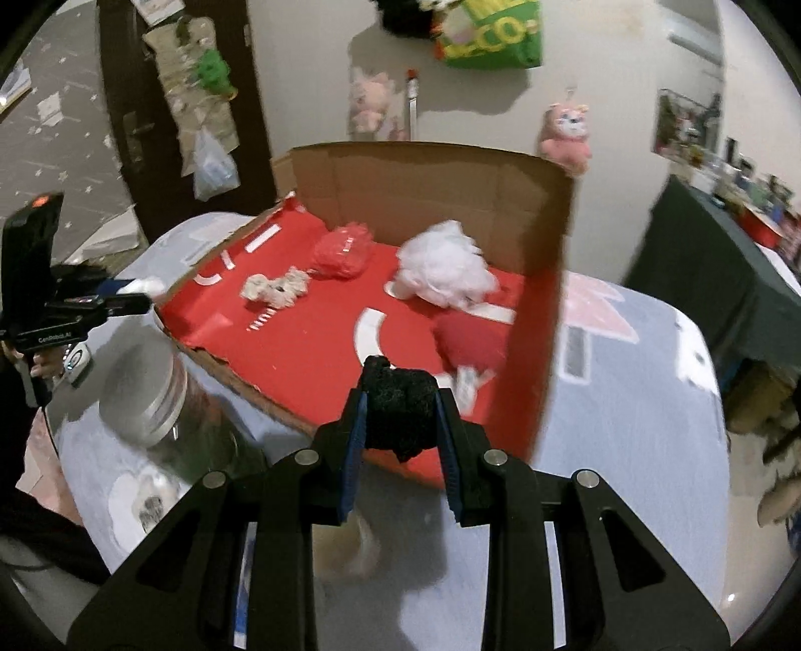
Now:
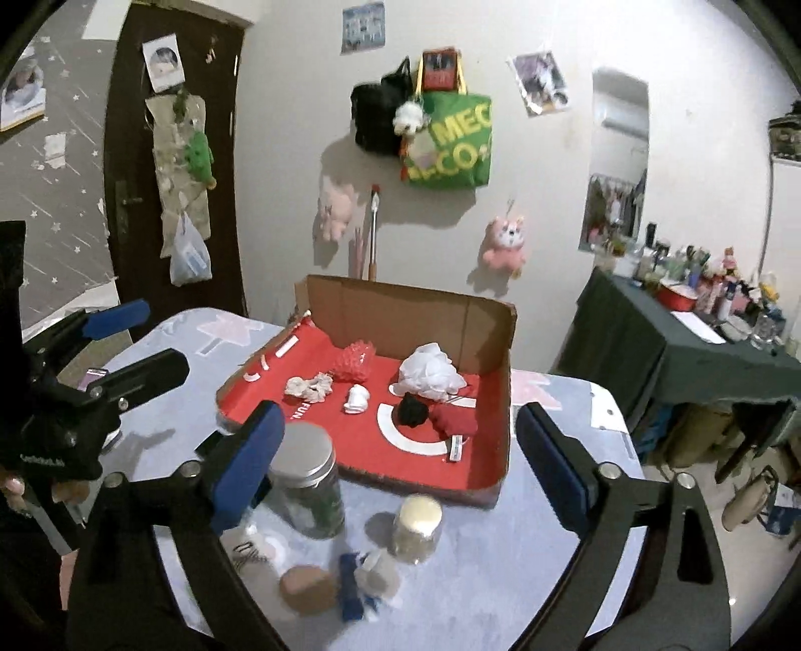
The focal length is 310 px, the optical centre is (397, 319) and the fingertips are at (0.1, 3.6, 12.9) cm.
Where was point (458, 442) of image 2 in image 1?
[468, 380]
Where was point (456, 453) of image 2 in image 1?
[463, 399]
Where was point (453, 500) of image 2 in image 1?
[435, 487]
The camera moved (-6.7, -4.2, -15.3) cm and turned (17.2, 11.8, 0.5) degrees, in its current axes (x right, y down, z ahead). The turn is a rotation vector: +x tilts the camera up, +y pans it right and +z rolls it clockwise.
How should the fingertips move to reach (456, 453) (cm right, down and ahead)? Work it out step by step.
In image 1: (463, 399)
Lens distortion: too large to triangulate
Depth by eye ≈ 34.8 cm
Right of the camera ≈ 7.1 cm
Down from the camera ≈ 16.4 cm
From the fingertips = (right, down, depth) - fingertips = (7.1, 16.4, 34.8) - (0.1, 3.6, 12.9) = (7.0, 12.8, 21.9) cm
Would closing now pinch that exact spot? no
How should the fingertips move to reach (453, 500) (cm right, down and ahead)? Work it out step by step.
In image 1: (435, 487)
Lens distortion: too large to triangulate
Depth by eye ≈ 29.3 cm
Right of the camera ≈ 6.1 cm
Down from the camera ≈ 19.8 cm
From the fingertips = (right, down, depth) - fingertips = (6.1, 19.8, 29.3) - (0.1, 3.6, 12.9) = (6.0, 16.2, 16.4) cm
Would closing now pinch that exact spot? no
